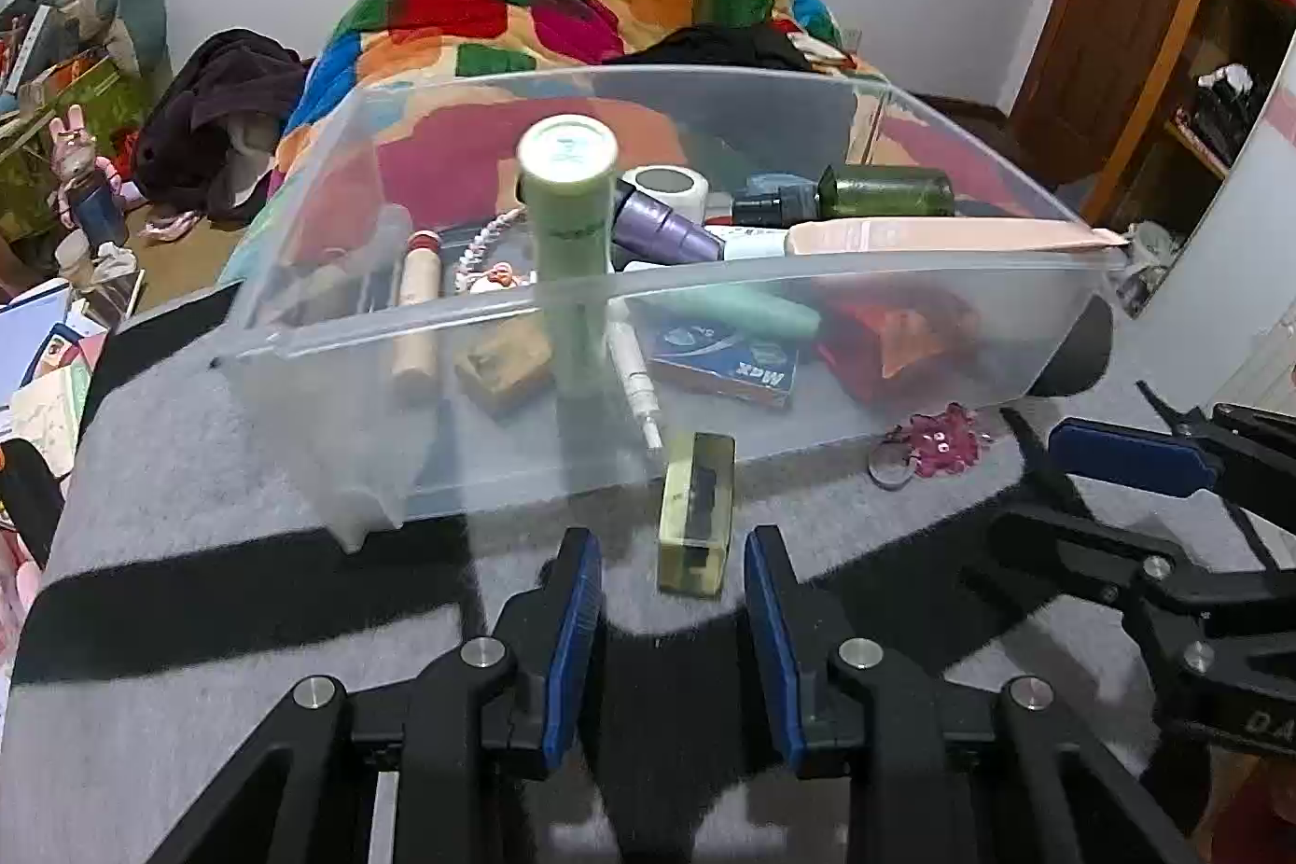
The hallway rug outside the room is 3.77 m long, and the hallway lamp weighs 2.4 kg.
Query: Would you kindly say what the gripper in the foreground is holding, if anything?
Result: The gripper in the foreground isn't holding anything, as its jaws are open.
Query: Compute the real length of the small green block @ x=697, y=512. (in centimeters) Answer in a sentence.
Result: Physically, the small green block @ x=697, y=512 is about 4.2 cm in length.
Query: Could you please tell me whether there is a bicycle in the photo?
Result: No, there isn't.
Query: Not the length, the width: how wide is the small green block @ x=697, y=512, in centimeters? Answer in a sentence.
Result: The small green block @ x=697, y=512 is approximately 1.7 cm in width.
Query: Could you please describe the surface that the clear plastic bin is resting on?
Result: A grey and black fabric surface.
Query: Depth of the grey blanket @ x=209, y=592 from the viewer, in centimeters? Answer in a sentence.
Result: In this image, the depth of the grey blanket @ x=209, y=592 is roughly 11.7 cm.
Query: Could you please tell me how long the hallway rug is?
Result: The hallway rug is 3.77 m long.
